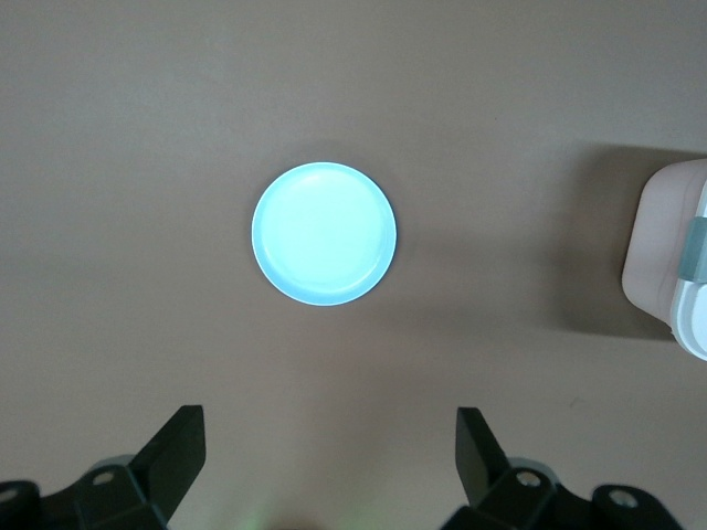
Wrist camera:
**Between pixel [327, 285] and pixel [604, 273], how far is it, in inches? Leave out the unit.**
15.0

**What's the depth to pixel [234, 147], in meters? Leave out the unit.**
0.545

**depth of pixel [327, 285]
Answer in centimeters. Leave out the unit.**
58.0

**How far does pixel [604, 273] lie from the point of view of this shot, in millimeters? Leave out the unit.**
585

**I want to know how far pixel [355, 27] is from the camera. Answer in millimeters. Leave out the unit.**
516

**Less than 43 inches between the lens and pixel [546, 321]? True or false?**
True

